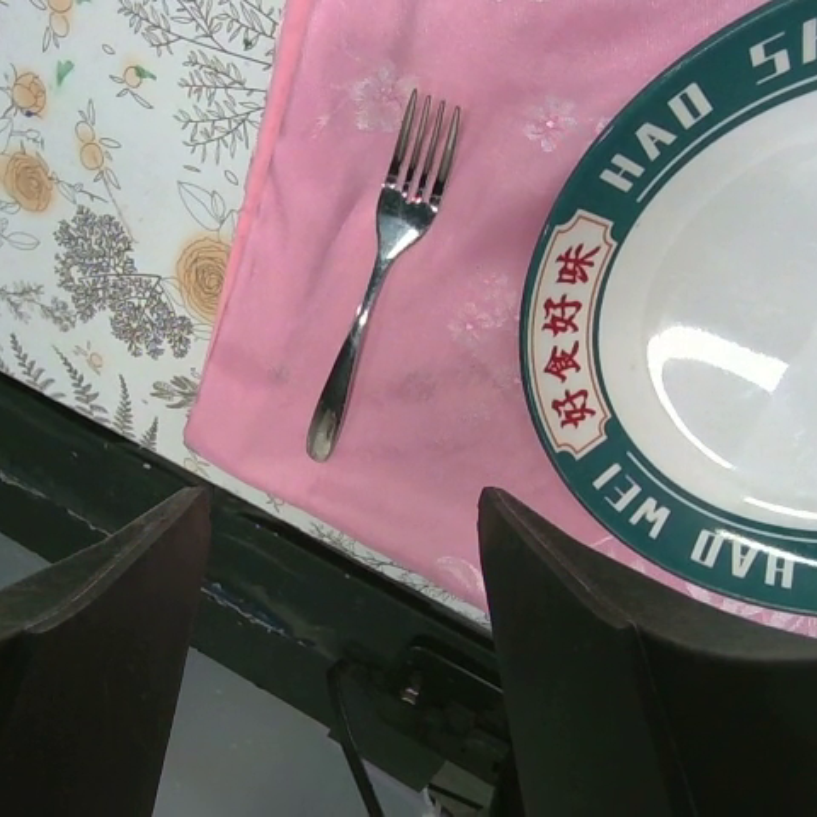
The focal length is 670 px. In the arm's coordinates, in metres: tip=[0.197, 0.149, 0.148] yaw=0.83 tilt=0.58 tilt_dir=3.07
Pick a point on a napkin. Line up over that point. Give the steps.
Napkin: at (538, 72)
Spot straight below the gripper: (473, 333)
Error right in the image ≈ 0.015 m
Error up in the image ≈ 0.091 m
Image right, in the arm's axes = (cos(yaw), sin(yaw)) = (cos(0.83), sin(0.83)) = (0.675, 0.738)
Image up, in the arm's axes = (-sin(yaw), cos(yaw)) = (-0.738, 0.675)
Move = error right × image right + error up × image up = 0.015 × (0.675, 0.738) + 0.091 × (-0.738, 0.675) = (-0.057, 0.072) m
Target = tip + move = (0.197, 0.149) + (-0.057, 0.072) = (0.140, 0.221) m
Distance to move = √((-0.057)² + 0.072²) = 0.092 m
Lined up before the move (within 0.02 m)? 0.092 ≥ 0.02, so no
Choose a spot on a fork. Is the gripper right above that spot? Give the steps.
Fork: at (409, 203)
Spot straight below the gripper: (473, 333)
Error right in the image ≈ -0.028 m
Error up in the image ≈ 0.048 m
Image right, in the arm's axes = (cos(yaw), sin(yaw)) = (cos(0.83), sin(0.83)) = (0.675, 0.738)
Image up, in the arm's axes = (-sin(yaw), cos(yaw)) = (-0.738, 0.675)
Move = error right × image right + error up × image up = -0.028 × (0.675, 0.738) + 0.048 × (-0.738, 0.675) = (-0.054, 0.012) m
Target = tip + move = (0.197, 0.149) + (-0.054, 0.012) = (0.143, 0.161) m
Distance to move = √((-0.054)² + 0.012²) = 0.055 m
Lined up (within 0.02 m)? 0.055 ≥ 0.02, so no
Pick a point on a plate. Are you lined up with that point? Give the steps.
Plate: at (708, 302)
Spot straight below the gripper: (473, 333)
Error right in the image ≈ 0.078 m
Error up in the image ≈ 0.021 m
Image right, in the arm's axes = (cos(yaw), sin(yaw)) = (cos(0.83), sin(0.83)) = (0.675, 0.738)
Image up, in the arm's axes = (-sin(yaw), cos(yaw)) = (-0.738, 0.675)
Move = error right × image right + error up × image up = 0.078 × (0.675, 0.738) + 0.021 × (-0.738, 0.675) = (0.037, 0.072) m
Target = tip + move = (0.197, 0.149) + (0.037, 0.072) = (0.234, 0.221) m
Distance to move = √(0.037² + 0.072²) = 0.081 m
Lined up (within 0.02 m)? 0.081 ≥ 0.02, so no
